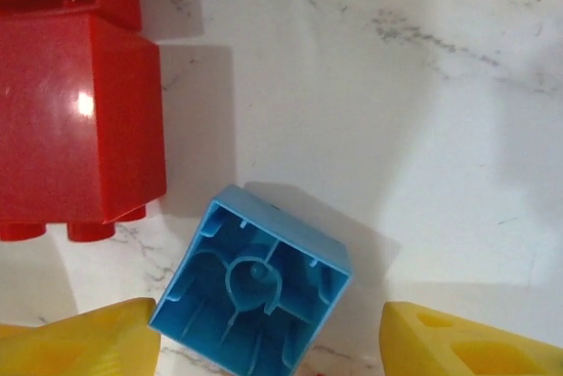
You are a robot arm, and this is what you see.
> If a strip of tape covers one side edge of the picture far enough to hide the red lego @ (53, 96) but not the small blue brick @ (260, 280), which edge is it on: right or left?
left
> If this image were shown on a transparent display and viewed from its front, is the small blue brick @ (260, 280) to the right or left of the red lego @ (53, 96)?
right
